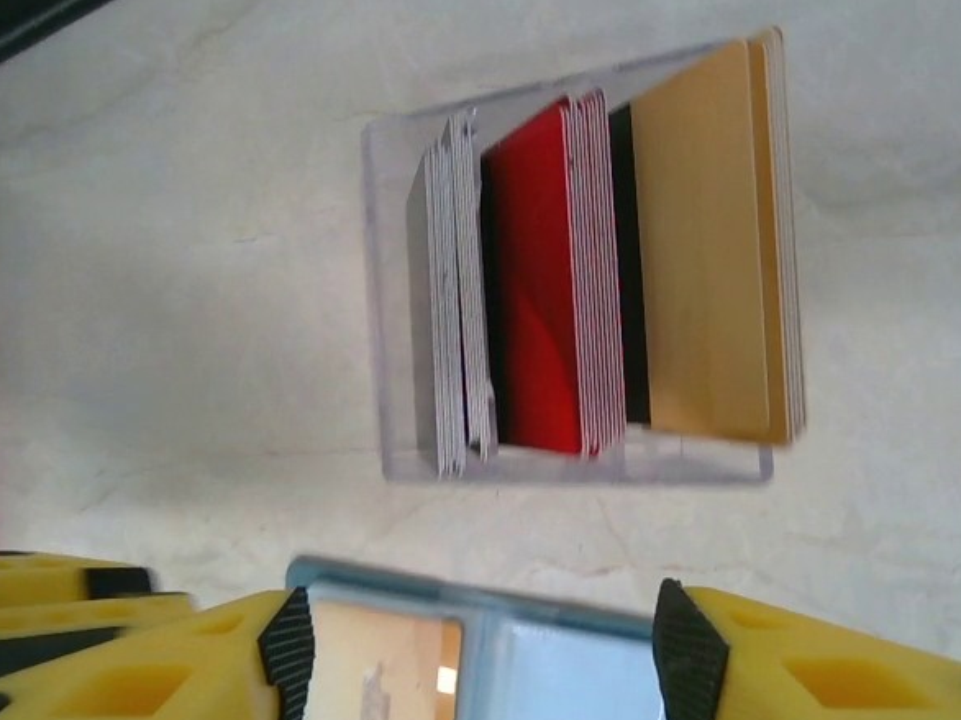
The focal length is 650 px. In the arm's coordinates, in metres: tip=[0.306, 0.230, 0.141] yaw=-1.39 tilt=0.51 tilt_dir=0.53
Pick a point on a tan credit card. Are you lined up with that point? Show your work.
Tan credit card: at (379, 712)
Spot straight below the gripper: (552, 488)
Offset right in the image: about -0.060 m
Offset up in the image: about -0.079 m
Image right, in the arm's axes = (cos(yaw), sin(yaw)) = (cos(-1.39), sin(-1.39)) = (0.180, -0.984)
Image up, in the arm's axes = (-sin(yaw), cos(yaw)) = (0.984, 0.180)
Move = offset right * image right + offset up * image up = -0.060 * (0.180, -0.984) + (-0.079) * (0.984, 0.180) = (-0.089, 0.045) m
Target = tip + move = (0.306, 0.230) + (-0.089, 0.045) = (0.217, 0.275) m
Distance to move = sqrt((-0.089)^2 + 0.045^2) = 0.100 m
Lined up (within 0.02 m)? 0.100 >= 0.02, so no
